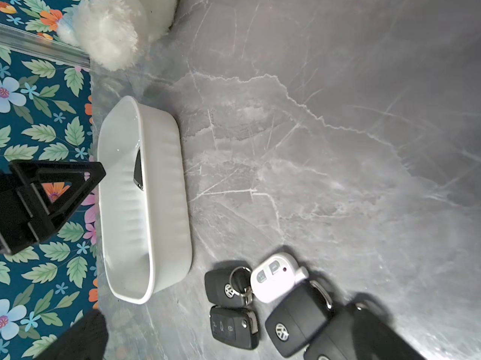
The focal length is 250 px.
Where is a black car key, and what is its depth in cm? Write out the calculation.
Position in the image: (234, 323)
Opposite edges: (232, 345), (235, 309)
Span in the image = √((235 − 232)² + (345 − 309)²) = 36 px
Actual span ≈ 3.5 cm
Depth = focal length × actual span / span in the image = 250 × 3.5 / 36 = 24.3 cm
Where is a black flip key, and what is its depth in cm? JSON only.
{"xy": [234, 296], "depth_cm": 25.1}
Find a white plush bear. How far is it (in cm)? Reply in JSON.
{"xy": [121, 17], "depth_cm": 24.9}
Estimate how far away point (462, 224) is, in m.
0.141
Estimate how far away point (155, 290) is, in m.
0.287
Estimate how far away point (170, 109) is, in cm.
36.6
